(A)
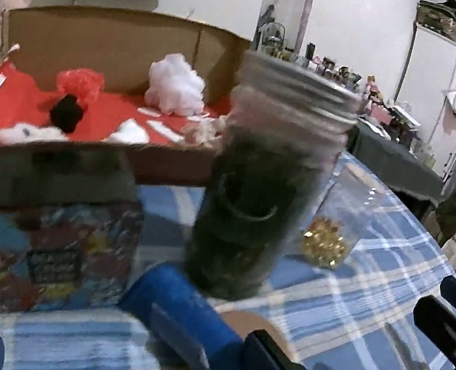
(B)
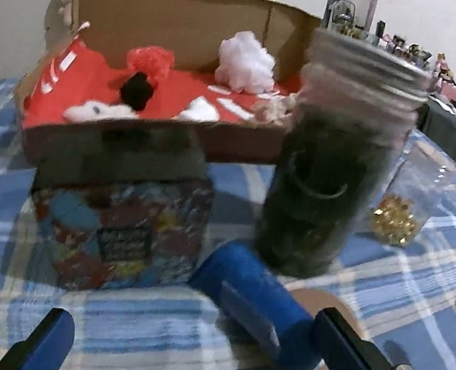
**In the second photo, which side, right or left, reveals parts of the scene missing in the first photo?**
Left.

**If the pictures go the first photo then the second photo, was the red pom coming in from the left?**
Yes.

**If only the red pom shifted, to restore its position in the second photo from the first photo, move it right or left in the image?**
Right.

